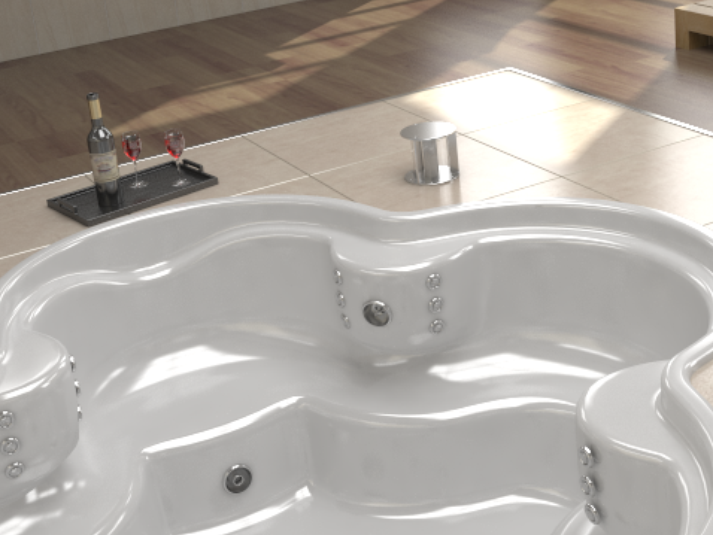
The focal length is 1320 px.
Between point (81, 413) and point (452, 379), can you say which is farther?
point (452, 379)

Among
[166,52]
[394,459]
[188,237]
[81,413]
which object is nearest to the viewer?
[81,413]

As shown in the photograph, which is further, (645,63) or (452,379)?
(645,63)

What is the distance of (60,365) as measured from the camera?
9.45 feet

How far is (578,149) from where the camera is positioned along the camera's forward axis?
3.64 metres

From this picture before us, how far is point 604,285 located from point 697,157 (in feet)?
1.75

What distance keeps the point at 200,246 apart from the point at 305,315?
0.33m

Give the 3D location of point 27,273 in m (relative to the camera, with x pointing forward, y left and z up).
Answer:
(3.22, 0.79, -0.01)

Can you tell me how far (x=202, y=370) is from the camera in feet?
11.6

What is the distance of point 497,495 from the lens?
3.26 metres

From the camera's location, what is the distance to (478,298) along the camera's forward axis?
10.8ft

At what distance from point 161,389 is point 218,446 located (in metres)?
0.29

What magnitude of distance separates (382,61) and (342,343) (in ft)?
5.28

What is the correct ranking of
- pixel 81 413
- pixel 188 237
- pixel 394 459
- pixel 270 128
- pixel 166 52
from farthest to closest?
pixel 166 52, pixel 270 128, pixel 188 237, pixel 394 459, pixel 81 413

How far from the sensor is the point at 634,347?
3201mm

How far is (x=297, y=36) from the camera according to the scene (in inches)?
207

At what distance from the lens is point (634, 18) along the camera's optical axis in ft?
16.3

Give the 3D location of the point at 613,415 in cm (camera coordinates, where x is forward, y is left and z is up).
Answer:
(243, -47, -27)

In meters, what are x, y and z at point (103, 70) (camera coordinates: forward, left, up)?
(5.07, 0.97, 0.76)

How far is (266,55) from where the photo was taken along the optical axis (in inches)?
198

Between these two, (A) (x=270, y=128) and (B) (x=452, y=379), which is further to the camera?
(A) (x=270, y=128)

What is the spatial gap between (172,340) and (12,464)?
2.59ft

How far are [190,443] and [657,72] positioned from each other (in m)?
2.02
